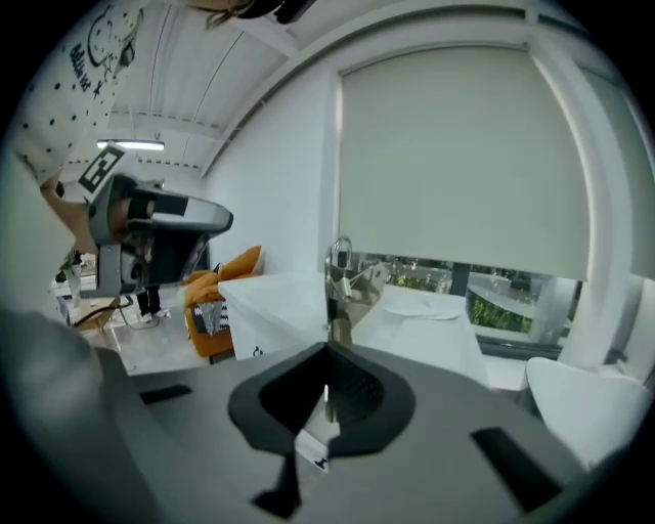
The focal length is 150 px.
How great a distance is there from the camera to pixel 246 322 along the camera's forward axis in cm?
56.4

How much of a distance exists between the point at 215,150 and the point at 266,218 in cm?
240.9

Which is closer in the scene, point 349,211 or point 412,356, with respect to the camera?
point 412,356

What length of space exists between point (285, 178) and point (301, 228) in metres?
0.44

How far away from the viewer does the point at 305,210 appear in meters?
0.94

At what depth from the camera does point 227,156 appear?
182.1 centimetres

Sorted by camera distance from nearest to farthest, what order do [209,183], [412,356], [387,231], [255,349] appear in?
[412,356] < [255,349] < [387,231] < [209,183]

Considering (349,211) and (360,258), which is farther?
(360,258)

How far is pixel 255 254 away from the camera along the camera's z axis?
1147 millimetres

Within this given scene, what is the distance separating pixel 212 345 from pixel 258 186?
4.490 feet

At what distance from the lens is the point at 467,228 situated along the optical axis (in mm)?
575

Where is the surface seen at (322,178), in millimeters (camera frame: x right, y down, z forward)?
(-39, -533, 861)

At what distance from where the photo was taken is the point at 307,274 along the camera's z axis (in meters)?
0.94

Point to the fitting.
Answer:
(338, 274)

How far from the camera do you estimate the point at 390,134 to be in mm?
718

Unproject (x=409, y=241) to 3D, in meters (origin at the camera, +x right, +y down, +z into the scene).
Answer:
(0.425, -0.133, 0.752)

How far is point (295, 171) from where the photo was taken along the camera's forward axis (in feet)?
3.17

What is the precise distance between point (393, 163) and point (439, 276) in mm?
744
